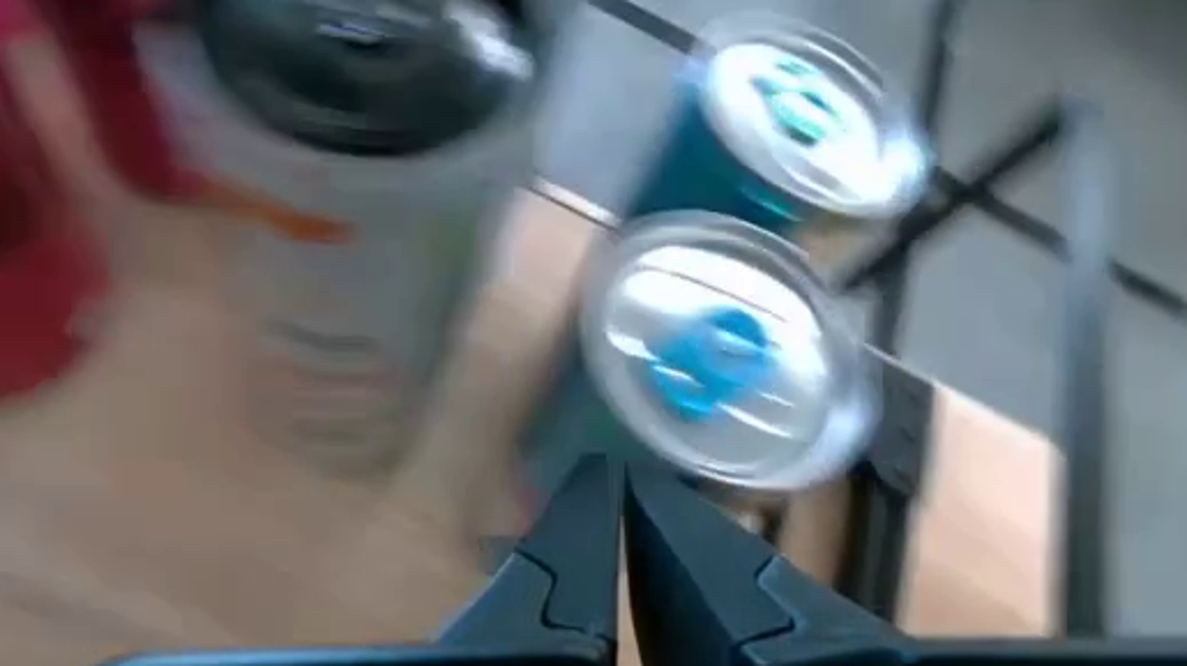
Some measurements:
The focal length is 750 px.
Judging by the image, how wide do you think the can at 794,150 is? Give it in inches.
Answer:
2.2 inches
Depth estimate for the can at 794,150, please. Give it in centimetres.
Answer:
15.2 centimetres
